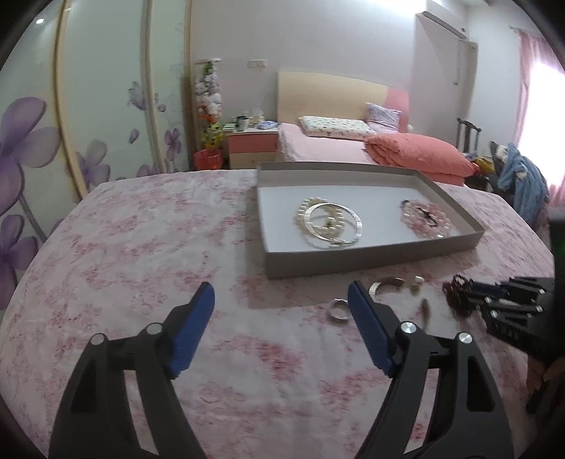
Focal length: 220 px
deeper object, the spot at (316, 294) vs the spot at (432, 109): The spot at (432, 109)
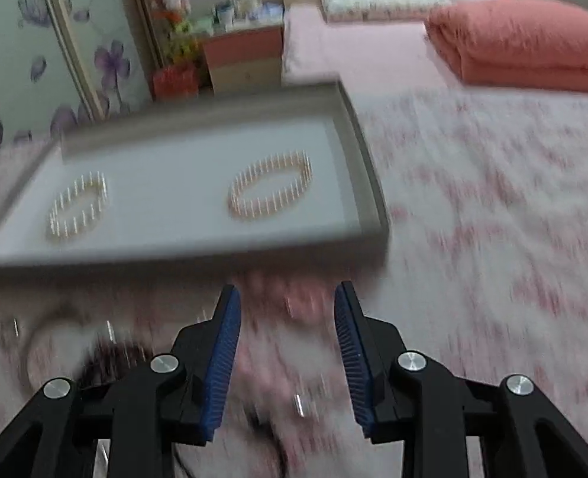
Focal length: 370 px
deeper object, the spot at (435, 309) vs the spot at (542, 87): The spot at (542, 87)
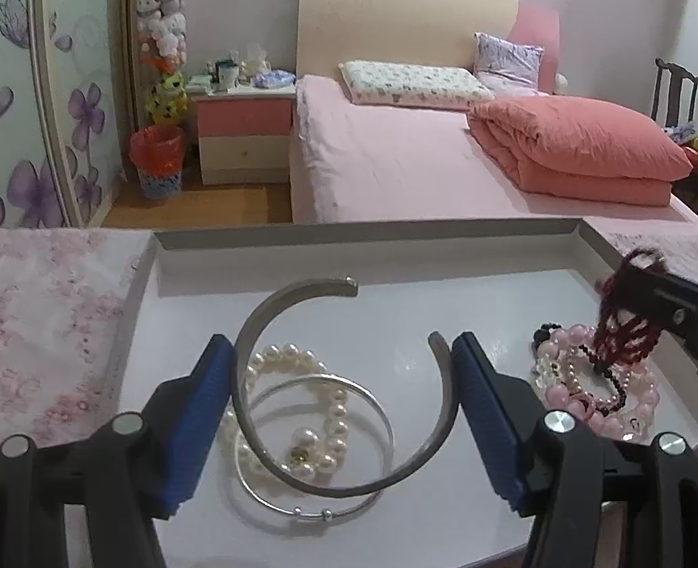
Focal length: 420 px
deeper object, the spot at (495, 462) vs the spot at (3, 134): The spot at (3, 134)
